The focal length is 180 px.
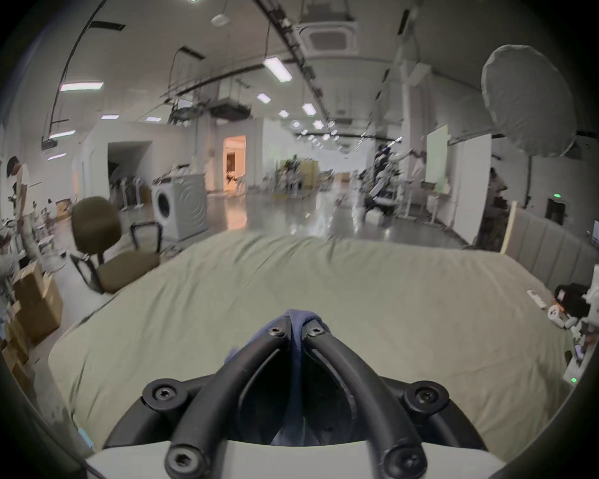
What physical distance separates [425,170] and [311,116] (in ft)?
15.430

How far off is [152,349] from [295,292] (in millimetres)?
430

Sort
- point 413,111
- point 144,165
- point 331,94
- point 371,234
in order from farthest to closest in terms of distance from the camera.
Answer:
1. point 331,94
2. point 144,165
3. point 413,111
4. point 371,234

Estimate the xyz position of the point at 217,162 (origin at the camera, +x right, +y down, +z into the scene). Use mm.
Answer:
(-3350, -3150, 6603)

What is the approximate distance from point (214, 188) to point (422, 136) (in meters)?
7.779

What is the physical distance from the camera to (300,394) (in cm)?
7.9

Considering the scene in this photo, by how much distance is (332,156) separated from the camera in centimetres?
650.3

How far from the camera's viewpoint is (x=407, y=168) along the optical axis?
4.617 metres

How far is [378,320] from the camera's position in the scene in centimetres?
43.5

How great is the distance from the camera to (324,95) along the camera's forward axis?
5.927 m

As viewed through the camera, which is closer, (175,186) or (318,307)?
(318,307)

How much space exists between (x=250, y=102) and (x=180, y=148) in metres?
3.291

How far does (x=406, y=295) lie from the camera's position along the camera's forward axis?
53.1cm

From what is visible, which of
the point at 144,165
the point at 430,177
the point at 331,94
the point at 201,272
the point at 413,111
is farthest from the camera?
the point at 331,94

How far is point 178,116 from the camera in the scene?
4.820m

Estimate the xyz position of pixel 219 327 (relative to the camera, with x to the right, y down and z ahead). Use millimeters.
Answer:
(-197, 218, 392)

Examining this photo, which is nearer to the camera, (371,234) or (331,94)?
(371,234)

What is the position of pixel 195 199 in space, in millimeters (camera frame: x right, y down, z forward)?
(-1350, -524, 2111)

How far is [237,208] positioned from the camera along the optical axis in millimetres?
4169

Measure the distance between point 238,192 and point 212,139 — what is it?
262.3cm

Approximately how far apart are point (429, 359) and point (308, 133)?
767.3 centimetres

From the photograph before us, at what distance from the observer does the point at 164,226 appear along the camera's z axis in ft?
6.563
